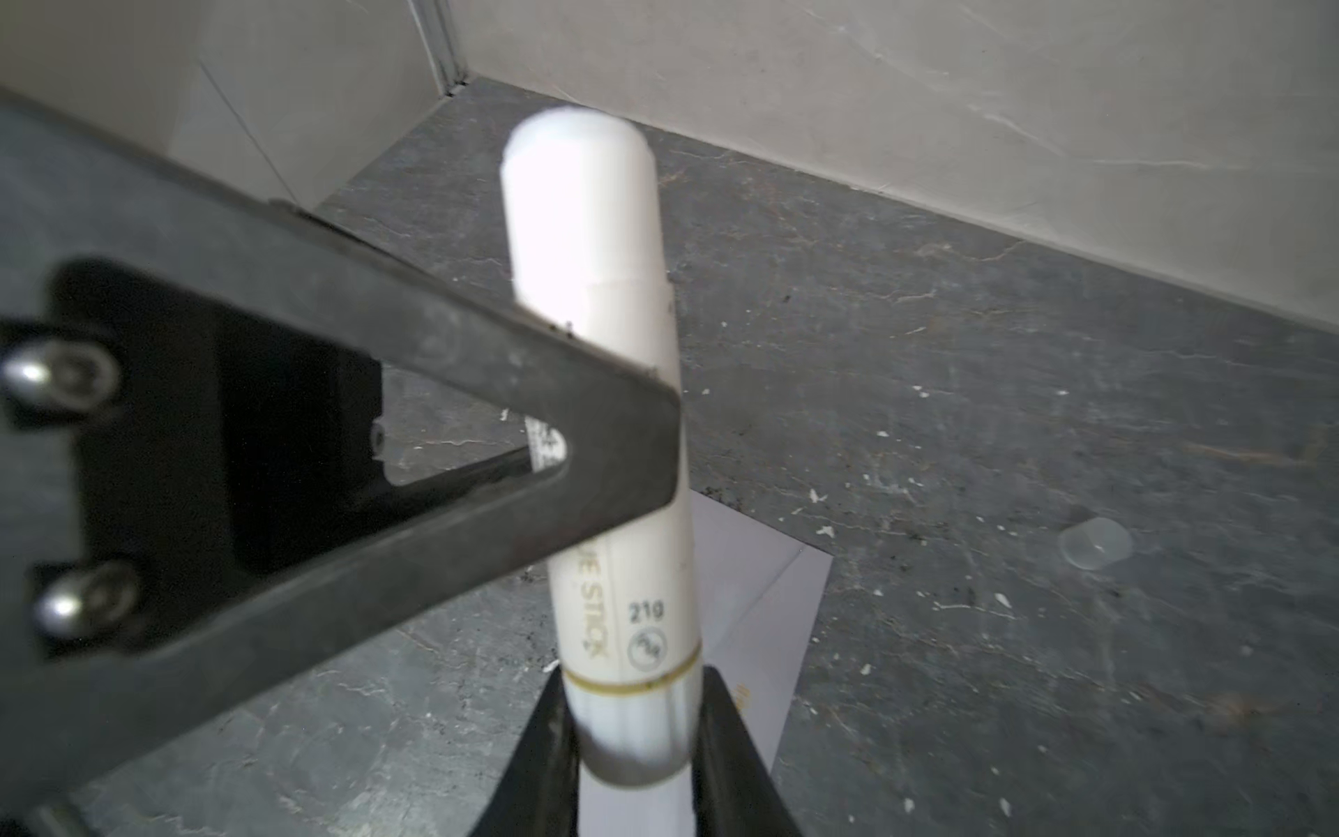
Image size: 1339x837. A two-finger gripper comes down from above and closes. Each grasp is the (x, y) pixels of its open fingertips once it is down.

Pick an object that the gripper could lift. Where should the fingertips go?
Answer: [[1061, 495], [1124, 601]]

